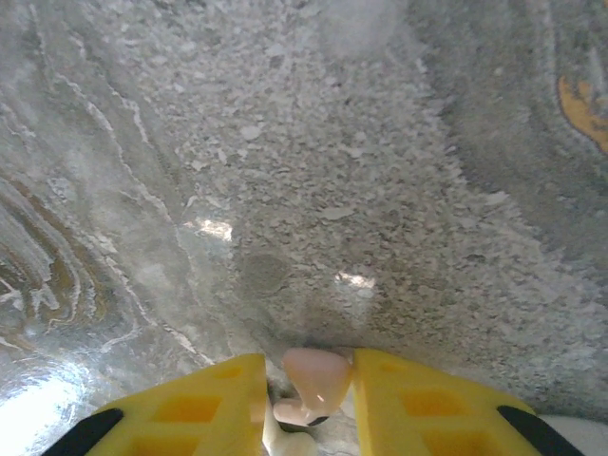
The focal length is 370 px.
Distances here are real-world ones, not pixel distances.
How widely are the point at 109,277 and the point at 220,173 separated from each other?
4.6 centimetres

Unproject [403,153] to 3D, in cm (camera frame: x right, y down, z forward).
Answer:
(1.8, -1.4, 6.7)

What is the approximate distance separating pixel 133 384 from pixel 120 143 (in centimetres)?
7.8

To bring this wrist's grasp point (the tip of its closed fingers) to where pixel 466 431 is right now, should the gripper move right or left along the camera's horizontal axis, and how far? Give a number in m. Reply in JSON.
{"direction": "right", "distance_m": 0.024}

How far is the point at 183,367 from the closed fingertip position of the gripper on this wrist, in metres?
0.039

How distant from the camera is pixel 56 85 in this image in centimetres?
7.3

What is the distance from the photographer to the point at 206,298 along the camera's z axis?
0.092 m

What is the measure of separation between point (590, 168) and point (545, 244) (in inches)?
0.61

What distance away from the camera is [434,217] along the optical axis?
0.234 ft

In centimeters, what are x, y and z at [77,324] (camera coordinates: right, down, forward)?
(-6.6, 2.8, 10.7)

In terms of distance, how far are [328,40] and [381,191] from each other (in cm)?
2.8

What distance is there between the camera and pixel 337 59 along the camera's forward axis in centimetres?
6.2

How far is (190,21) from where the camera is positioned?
0.207 feet

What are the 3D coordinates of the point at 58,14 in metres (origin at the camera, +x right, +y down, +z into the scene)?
(-0.045, -0.039, 0.067)

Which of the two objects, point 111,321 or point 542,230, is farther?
point 111,321

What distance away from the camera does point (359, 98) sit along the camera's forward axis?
64 millimetres

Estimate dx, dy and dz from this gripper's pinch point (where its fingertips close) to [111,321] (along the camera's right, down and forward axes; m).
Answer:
(-0.055, -0.009, 0.010)

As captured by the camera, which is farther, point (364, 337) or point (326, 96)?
point (364, 337)

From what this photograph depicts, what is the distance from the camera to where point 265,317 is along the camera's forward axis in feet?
0.301

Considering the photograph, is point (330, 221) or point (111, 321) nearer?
point (330, 221)

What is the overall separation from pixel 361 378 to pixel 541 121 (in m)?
0.060

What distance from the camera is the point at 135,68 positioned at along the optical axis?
2.71 inches

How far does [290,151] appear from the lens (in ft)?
0.232

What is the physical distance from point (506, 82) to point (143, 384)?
0.122 metres

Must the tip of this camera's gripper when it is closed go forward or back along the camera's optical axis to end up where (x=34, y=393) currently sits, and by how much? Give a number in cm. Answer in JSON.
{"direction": "forward", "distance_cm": 3.6}
